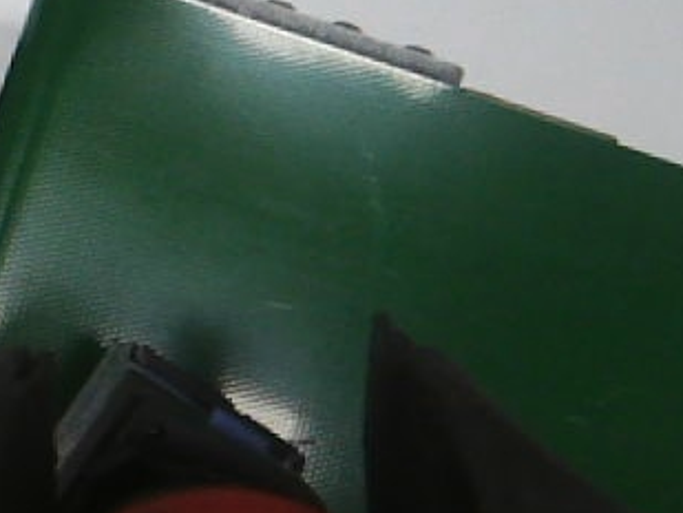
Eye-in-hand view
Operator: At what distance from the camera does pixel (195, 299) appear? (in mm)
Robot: about 188 mm
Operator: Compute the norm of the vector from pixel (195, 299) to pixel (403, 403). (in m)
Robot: about 0.091 m
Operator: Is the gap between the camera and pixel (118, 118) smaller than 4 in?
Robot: no
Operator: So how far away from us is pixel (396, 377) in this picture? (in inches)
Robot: about 4.2 in
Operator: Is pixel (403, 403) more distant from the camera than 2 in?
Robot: yes
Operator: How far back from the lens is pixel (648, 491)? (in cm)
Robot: about 20.7 cm
